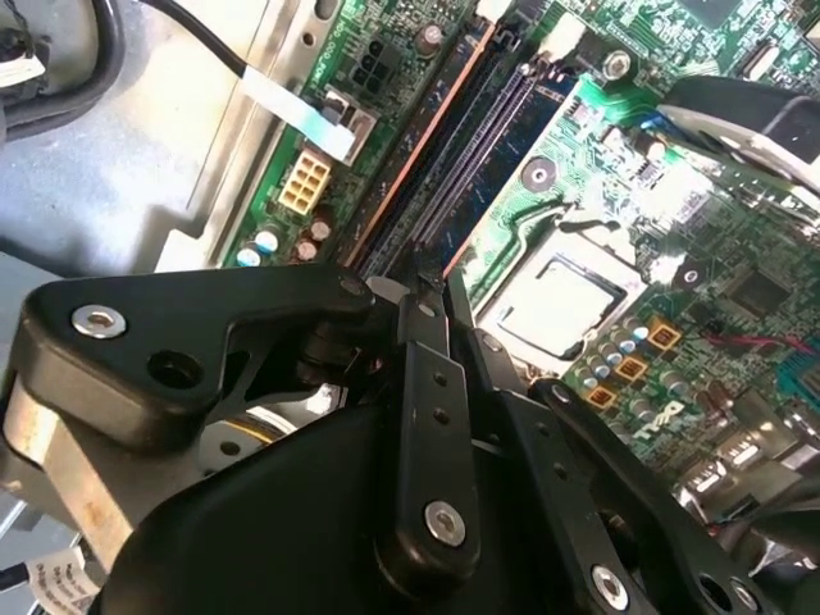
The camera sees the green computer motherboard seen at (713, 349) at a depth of 21.3 cm.
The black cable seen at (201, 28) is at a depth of 14.2 cm.
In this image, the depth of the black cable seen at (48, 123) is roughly 17.0 cm.
